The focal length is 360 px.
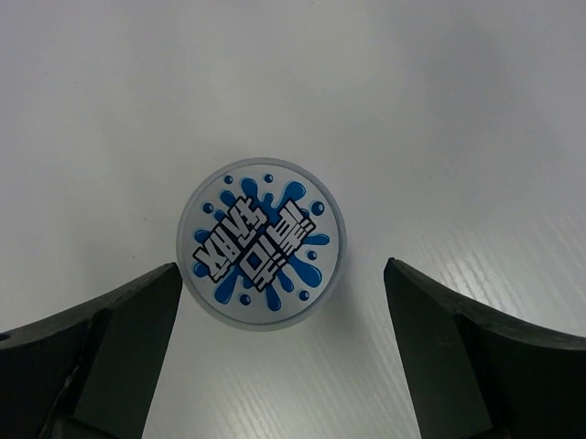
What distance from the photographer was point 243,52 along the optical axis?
214 millimetres

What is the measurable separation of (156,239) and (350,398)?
13.9 cm

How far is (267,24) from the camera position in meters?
0.213

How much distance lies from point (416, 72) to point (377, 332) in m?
0.143

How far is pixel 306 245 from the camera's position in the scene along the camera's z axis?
0.125 metres

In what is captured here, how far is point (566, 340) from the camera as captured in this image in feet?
0.223

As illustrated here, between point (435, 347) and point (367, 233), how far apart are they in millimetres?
102

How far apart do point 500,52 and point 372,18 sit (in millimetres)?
72

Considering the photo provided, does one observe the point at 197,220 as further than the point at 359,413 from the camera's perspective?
No

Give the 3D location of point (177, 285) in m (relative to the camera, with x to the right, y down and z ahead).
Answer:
(-0.047, 0.025, 0.144)

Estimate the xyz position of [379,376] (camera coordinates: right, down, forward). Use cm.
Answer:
(4.4, 8.0, 18.6)

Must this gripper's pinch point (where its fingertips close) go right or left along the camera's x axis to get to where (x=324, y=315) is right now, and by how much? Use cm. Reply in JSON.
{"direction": "right", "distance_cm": 2.1}

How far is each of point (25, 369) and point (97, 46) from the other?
0.749 ft

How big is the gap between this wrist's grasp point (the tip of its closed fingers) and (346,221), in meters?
0.061

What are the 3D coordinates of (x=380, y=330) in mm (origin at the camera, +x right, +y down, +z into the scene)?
(45, 57, 188)

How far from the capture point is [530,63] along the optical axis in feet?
0.626

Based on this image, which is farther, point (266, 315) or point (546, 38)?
point (546, 38)

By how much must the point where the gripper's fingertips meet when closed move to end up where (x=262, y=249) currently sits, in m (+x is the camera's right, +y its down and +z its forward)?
(-0.006, -0.010, -0.023)

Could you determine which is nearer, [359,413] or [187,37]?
[359,413]

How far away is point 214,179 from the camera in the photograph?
0.132 m

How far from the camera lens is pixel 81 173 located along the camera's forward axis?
0.221 meters

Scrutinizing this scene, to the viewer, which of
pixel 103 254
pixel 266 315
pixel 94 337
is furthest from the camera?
pixel 103 254

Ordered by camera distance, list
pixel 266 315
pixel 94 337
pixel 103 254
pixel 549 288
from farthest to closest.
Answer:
pixel 103 254, pixel 549 288, pixel 266 315, pixel 94 337

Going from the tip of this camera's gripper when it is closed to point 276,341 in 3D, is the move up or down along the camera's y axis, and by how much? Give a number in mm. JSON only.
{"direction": "down", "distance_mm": 45}

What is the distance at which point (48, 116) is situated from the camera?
0.748ft

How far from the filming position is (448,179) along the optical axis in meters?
0.191
